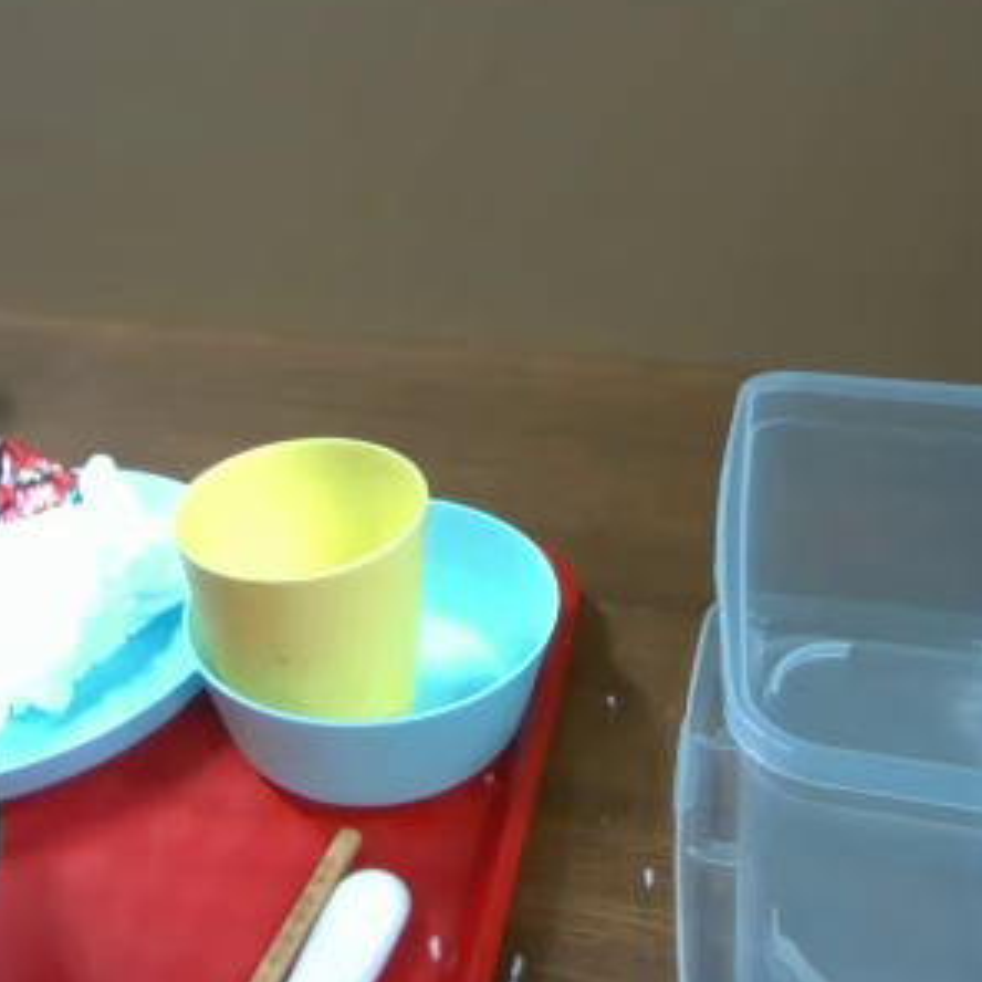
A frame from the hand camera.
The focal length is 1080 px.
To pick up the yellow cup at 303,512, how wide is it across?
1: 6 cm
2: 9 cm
1
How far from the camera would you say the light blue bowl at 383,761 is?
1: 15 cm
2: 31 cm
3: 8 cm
2
